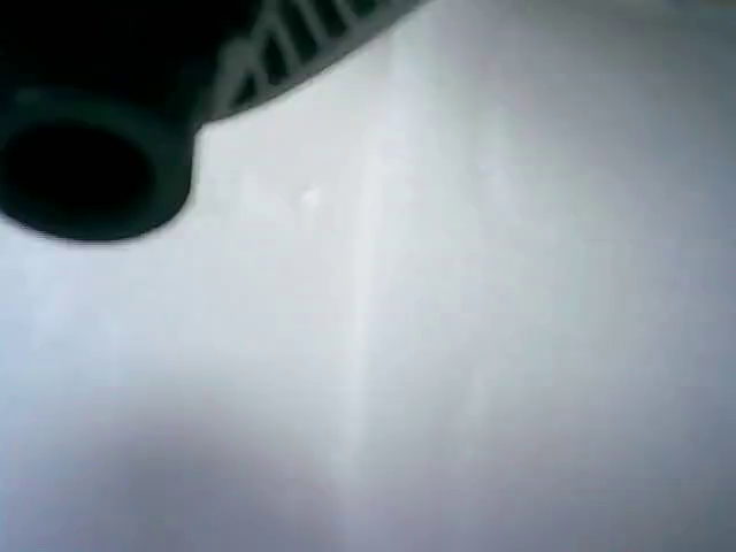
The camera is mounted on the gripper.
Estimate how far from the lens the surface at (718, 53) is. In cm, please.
17.2 cm.
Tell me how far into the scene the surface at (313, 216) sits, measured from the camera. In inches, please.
It's 7.5 in away.
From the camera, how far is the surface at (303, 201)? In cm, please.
I'd estimate 18.7 cm.
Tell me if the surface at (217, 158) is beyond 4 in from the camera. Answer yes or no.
Yes.
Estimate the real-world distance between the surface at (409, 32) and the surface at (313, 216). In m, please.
Around 0.069 m, point to point.
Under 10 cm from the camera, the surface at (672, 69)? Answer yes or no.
No.
